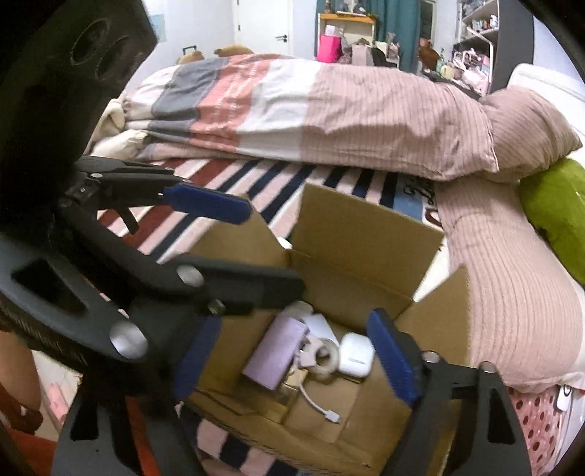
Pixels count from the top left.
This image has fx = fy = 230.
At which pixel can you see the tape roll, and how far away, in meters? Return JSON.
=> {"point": [325, 355], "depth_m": 0.230}
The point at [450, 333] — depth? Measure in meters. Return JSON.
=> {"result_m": 0.109}
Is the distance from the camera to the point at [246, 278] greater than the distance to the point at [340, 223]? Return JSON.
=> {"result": false}
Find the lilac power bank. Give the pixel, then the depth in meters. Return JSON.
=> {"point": [274, 353], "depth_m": 0.222}
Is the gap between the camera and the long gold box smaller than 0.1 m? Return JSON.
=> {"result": null}
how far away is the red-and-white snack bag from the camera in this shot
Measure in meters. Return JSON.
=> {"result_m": null}
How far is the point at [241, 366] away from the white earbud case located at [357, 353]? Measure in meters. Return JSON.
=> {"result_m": 0.128}
